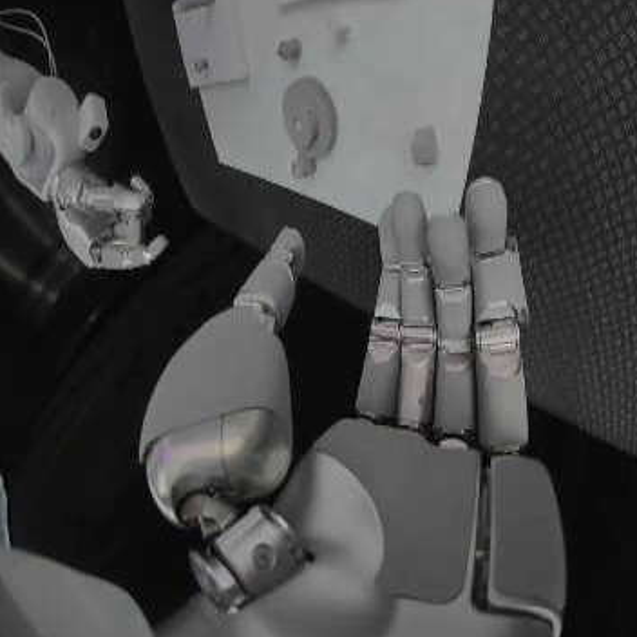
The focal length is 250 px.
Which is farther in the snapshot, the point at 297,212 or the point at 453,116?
the point at 297,212

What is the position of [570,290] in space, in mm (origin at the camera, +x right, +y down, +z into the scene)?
(190, -11, 122)

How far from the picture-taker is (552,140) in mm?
84

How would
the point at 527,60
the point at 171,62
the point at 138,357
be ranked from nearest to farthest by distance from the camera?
the point at 527,60
the point at 171,62
the point at 138,357

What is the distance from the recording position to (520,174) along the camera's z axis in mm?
112

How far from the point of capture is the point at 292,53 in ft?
0.50

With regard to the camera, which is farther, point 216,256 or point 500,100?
point 216,256

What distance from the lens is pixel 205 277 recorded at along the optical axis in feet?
3.33

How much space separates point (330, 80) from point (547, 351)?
27.7 cm

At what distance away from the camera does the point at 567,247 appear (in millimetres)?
110

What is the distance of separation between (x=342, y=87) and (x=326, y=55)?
26 mm

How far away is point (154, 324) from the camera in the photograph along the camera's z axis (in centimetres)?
95.4

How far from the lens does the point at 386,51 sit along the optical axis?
11.9 centimetres

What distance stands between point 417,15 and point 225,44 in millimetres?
205

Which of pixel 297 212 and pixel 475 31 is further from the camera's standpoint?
pixel 297 212

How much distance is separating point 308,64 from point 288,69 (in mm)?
26

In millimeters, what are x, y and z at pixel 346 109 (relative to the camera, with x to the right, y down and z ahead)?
(20, -135, 168)

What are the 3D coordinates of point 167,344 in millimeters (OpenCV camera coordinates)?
(-594, 94, 877)

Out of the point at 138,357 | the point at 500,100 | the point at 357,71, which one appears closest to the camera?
the point at 500,100

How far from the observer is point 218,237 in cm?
115.1

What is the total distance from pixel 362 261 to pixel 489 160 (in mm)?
170

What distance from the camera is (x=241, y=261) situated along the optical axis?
1010 millimetres

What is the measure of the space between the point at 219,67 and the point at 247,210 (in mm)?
219
